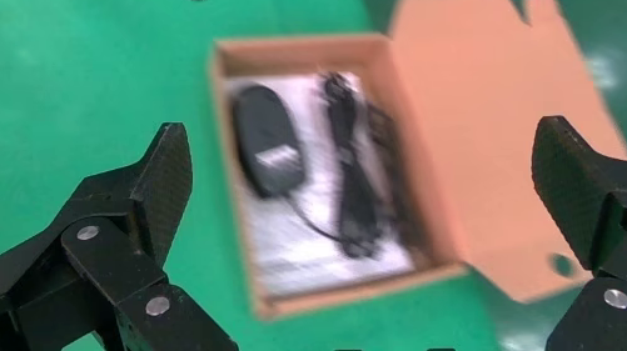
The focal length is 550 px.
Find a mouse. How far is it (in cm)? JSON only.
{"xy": [265, 133], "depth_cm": 49.9}
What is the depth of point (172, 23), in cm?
54.7
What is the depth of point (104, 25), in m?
0.52
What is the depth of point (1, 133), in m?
0.44
